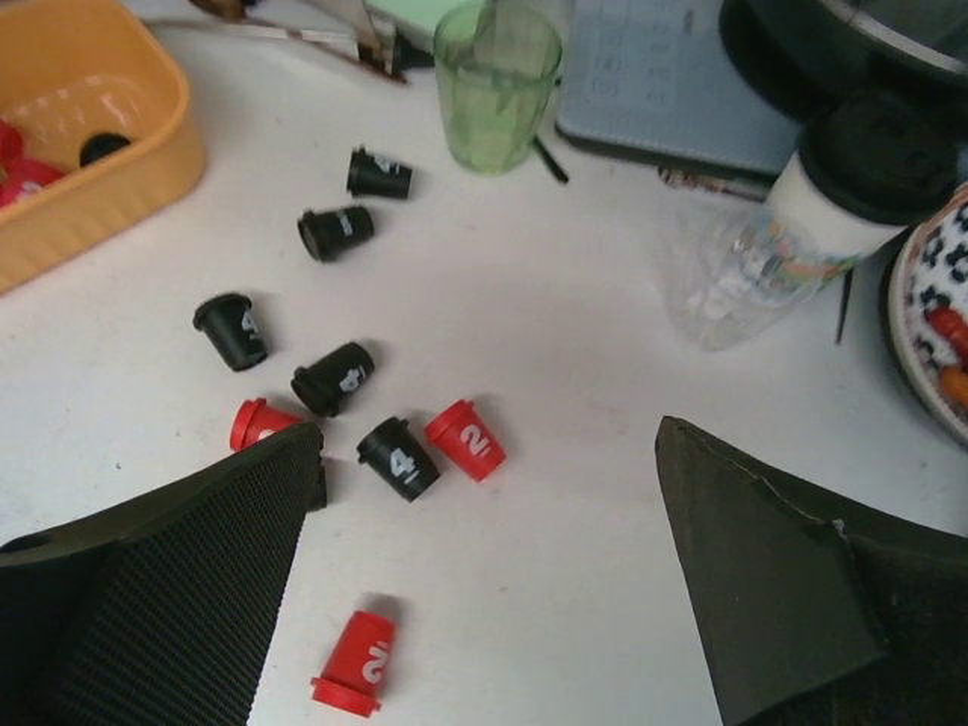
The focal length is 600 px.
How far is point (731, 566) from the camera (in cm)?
10.5
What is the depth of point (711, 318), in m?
0.35
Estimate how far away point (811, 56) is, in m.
0.37
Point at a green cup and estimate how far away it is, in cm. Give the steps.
Position in the image: (495, 49)
Endpoints: (440, 95), (554, 80)
Span in pixels = √((554 - 440)² + (95 - 80)²) = 115 px
Actual span ≈ 7.3 cm
Depth = focal length · actual span / span in pixels = 600 · 7.3 / 115 = 38.1 cm
